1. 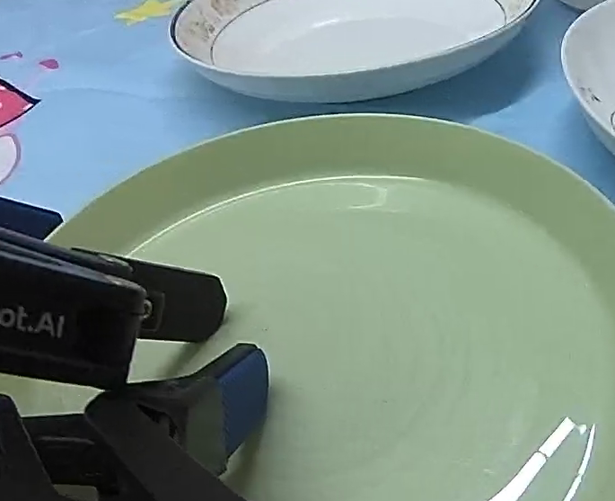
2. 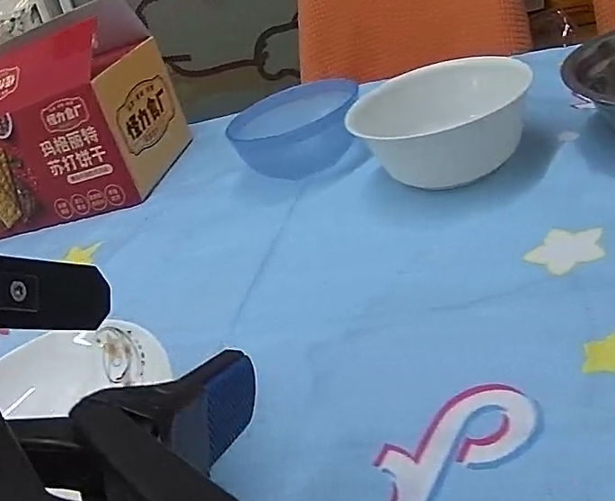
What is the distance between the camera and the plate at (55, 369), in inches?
12.2 inches.

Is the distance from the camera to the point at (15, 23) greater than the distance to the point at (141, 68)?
Yes.

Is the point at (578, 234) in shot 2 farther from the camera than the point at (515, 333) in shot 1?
Yes.

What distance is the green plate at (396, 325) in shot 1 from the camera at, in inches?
6.2 inches.

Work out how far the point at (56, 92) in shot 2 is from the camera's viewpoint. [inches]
19.8 inches.

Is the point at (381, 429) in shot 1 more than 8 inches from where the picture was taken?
No.

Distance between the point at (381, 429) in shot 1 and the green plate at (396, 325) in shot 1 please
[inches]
1.1 inches.

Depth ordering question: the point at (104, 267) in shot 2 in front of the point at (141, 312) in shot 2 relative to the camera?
No.

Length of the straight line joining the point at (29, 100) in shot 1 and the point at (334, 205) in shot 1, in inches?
8.9 inches.

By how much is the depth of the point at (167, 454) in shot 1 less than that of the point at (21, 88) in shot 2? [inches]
17.3 inches.

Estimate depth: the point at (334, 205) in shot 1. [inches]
7.7 inches.

